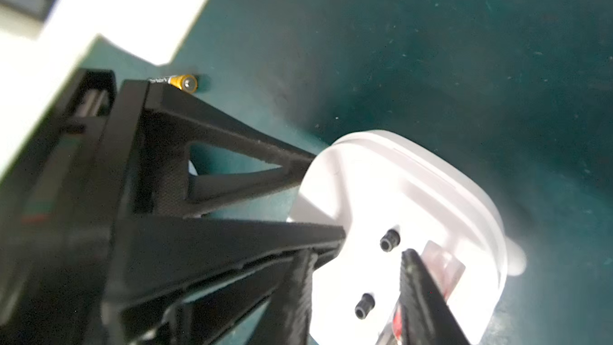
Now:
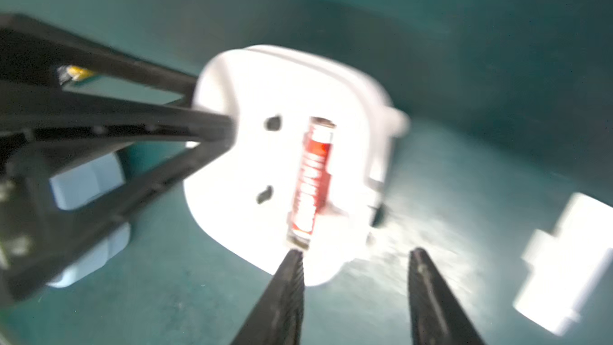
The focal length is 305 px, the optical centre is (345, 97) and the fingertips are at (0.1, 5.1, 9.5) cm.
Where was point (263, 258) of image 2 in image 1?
out of view
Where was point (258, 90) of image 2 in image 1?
[374, 197]
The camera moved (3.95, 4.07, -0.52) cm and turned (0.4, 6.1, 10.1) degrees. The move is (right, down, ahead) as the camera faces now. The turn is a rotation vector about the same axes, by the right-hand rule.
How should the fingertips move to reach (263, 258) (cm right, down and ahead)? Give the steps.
Match in image 1: out of view, so can't triangulate
Estimated depth ≈ 13.4 cm
Right of the camera ≈ -3.6 cm
Down from the camera ≈ 6.6 cm
Offset = (right, down, depth) − fingertips = (-3.6, 6.6, 13.4) − (0.1, 5.1, 9.5) = (-3.7, 1.5, 3.9) cm
Would closing now pinch that exact spot? no
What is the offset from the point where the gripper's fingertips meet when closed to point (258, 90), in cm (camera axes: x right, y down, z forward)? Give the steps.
Match in image 1: (374, 197)
Lens distortion: small
With the camera's turn undone = (374, 197) rotated by (-0.4, -6.1, -10.1) degrees = (359, 195)
Parallax in y = 195 − 90 = 105 px
Pixels from centre = 195 − 97 = 98 px
Depth = (focal length × move down − pixels from centre × move ahead) ÷ parallax = (305 × 4.07 − 98 × (-0.52)) ÷ 105 = (1241.35 − (-50.96)) ÷ 105 = 1292.31 ÷ 105 = 12.3 cm
Right of the camera = (x − centre x) × depth ÷ focal length = (258 − 345) × 12.3 ÷ 305 = -3.5 cm
Down from the camera = (y − centre y) × depth ÷ focal length = (90 − 97) × 12.3 ÷ 305 = -0.3 cm
Offset = (right, down, depth) − fingertips = (-3.5, -0.3, 12.3) − (0.1, 5.1, 9.5) = (-3.6, -5.4, 2.8) cm
Would closing now pinch that exact spot? no
